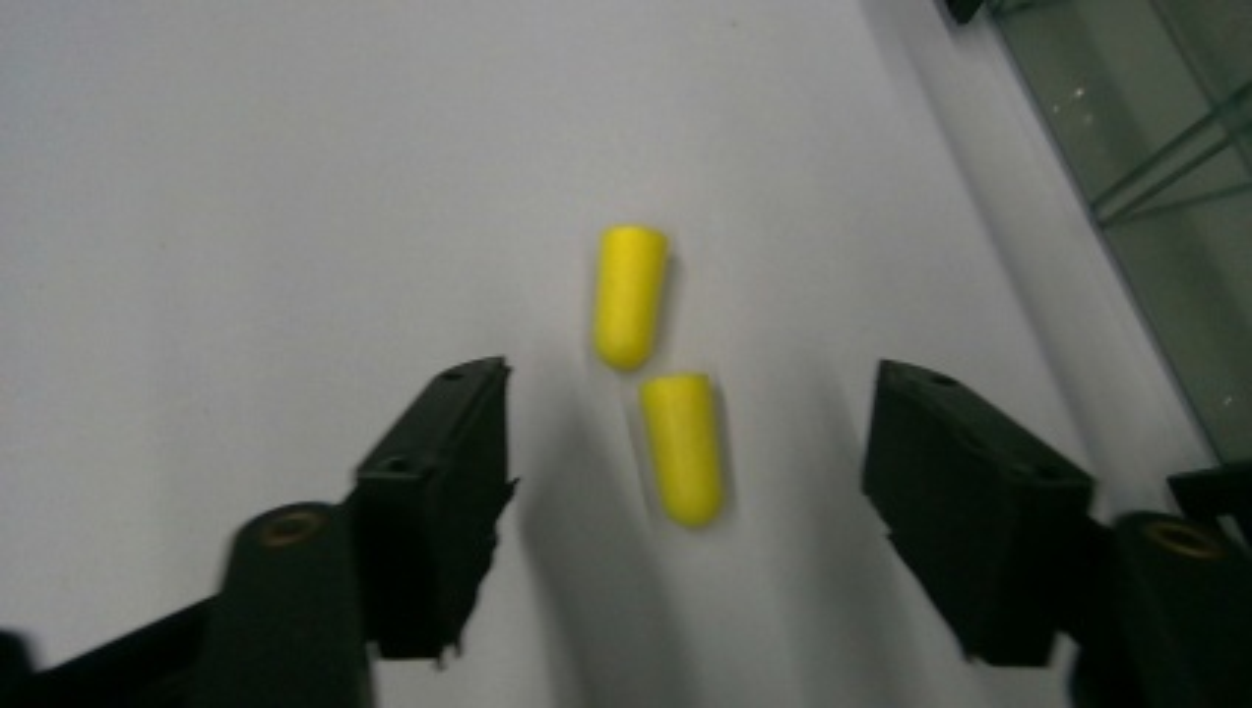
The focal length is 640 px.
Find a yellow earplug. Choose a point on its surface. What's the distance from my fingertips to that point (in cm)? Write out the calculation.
Where the fingertips would meet: at (675, 403), depth ≈ 11.2 cm
Yellow earplug: at (633, 246), depth ≈ 11.0 cm
Ahead = object depth − fingertip depth = 11.0 − 11.2 = -0.2 cm
Right of the fingertips ≈ -0.7 cm
Down from the fingertips ≈ -2.7 cm
Straight-line distance = √(ahead² + right² + down²) = √((-0.2)² + (-0.7)² + (-2.7)²) = 2.8 cm
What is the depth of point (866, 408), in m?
0.11
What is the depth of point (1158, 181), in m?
0.10
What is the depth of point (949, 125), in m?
0.13
